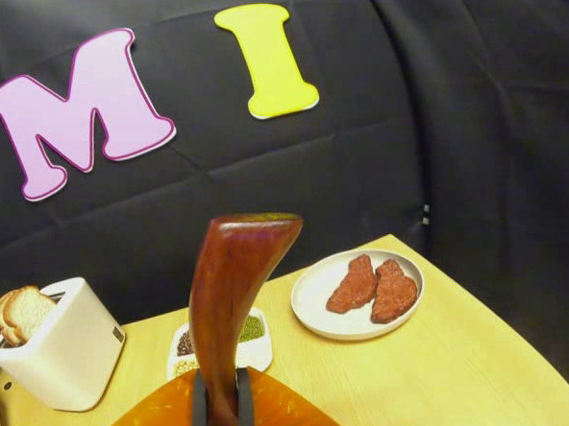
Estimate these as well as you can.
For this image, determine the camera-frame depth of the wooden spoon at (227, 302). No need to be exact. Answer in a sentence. It's 9 centimeters away.
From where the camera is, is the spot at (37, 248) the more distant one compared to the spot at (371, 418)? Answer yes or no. Yes.
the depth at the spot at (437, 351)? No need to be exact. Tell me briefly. 32 centimeters or so.
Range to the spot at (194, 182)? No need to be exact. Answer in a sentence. It's about 61 centimeters away.
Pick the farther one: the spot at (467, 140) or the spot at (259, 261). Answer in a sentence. The spot at (467, 140) is more distant.
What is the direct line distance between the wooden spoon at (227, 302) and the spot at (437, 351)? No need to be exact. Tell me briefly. Looks like 35 centimeters.
